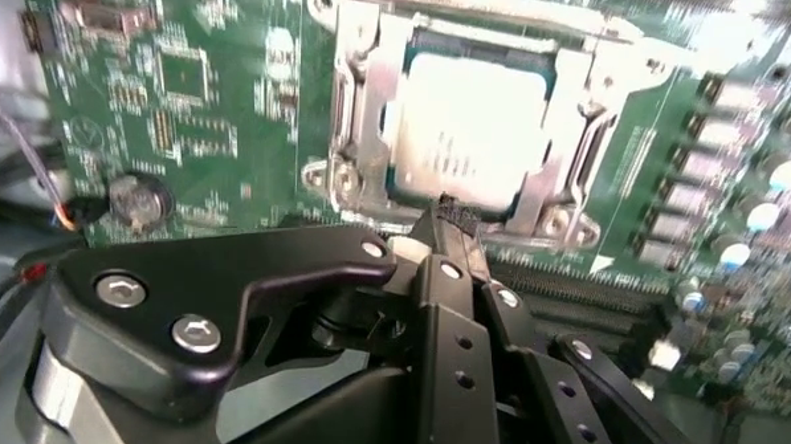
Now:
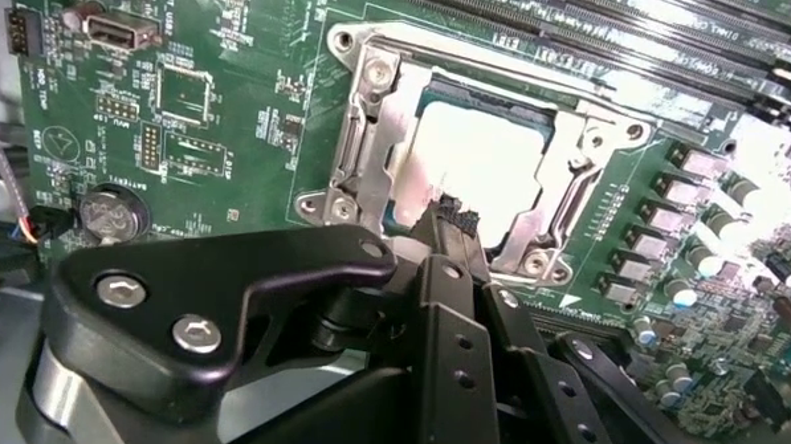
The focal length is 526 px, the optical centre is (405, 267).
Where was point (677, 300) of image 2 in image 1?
[726, 258]
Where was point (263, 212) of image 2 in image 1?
[273, 187]
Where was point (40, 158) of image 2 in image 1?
[73, 149]
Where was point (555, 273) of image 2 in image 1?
[582, 233]
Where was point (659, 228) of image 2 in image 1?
[695, 176]
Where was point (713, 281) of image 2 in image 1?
[773, 235]
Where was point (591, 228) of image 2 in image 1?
[617, 181]
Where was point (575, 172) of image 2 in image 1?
[587, 119]
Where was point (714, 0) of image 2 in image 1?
out of view
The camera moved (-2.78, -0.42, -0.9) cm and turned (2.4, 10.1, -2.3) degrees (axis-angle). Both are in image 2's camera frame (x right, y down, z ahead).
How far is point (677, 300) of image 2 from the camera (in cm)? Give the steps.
Match in image 1: (726, 258)
Lens distortion: small
With the camera's turn undone = (726, 258) rotated by (-2.4, -10.1, 2.3) degrees = (610, 290)
Shift in x = 610 - 677 = -67 px
Pixels from centre = 610 - 405 = 205 px
Depth = (focal length * move right - pixels from centre * move ahead) / shift = (526 * (-2.78) - 205 * (-0.9)) / (-67) = (-1462.28 - (-184.5)) / (-67) = -1277.78 / (-67) = 19.1 cm
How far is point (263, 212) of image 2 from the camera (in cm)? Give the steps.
Match in image 1: (273, 187)
Lens distortion: small
With the camera's turn undone = (273, 187) rotated by (-2.4, -10.1, 2.3) degrees = (173, 198)
Shift in x = 173 - 263 = -90 px
Pixels from centre = 173 - 405 = -232 px
Depth = (focal length * move right - pixels from centre * move ahead) / shift = (526 * (-2.78) - (-232) * (-0.9)) / (-90) = (-1462.28 - 208.8) / (-90) = -1671.08 / (-90) = 18.6 cm
